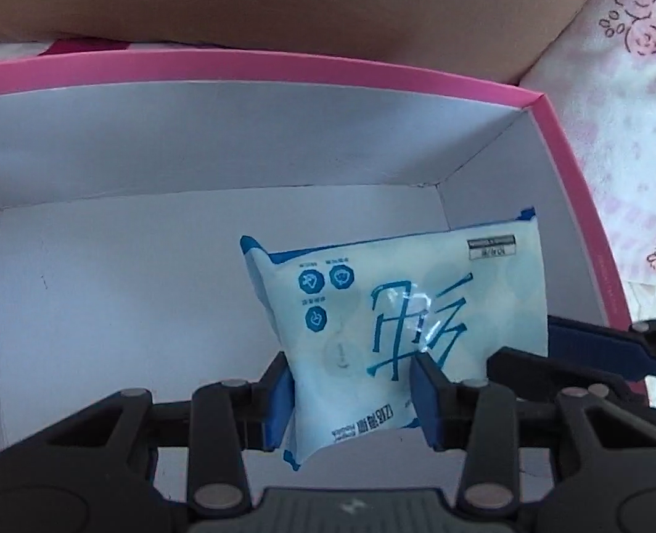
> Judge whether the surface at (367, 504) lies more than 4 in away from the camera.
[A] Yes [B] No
[B]
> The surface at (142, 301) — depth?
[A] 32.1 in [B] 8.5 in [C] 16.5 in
[B]
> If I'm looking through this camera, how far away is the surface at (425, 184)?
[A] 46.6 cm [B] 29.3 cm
[B]
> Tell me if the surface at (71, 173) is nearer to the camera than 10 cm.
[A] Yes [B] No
[B]
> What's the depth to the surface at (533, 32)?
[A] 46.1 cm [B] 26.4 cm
[B]
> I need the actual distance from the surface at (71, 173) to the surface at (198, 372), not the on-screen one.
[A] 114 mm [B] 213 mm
[A]
